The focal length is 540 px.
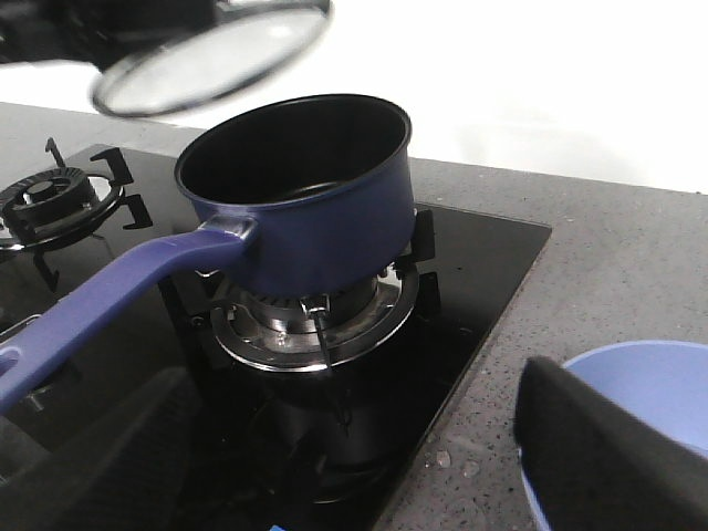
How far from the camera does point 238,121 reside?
426 mm

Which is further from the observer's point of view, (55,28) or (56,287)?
(56,287)

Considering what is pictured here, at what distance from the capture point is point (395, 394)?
1.220 feet

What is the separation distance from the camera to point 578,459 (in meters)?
0.089

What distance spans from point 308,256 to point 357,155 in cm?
13.3

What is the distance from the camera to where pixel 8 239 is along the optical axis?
2.046 ft

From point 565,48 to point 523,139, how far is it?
0.103m

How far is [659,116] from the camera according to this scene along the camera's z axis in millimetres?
496

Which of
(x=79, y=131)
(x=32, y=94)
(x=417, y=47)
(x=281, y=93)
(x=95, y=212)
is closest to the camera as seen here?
(x=417, y=47)

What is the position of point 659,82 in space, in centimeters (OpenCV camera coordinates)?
(26.5, -15.1, 48.0)

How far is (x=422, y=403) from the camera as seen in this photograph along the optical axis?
0.362 m

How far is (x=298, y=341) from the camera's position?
41.3 cm

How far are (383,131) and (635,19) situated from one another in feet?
0.809

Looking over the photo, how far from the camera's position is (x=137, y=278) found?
10.71 inches

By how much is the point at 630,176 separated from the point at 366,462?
0.394m

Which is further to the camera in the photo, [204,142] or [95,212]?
[95,212]

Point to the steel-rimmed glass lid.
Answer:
(211, 56)

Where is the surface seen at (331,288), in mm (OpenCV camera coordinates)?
(-18, 23, 367)
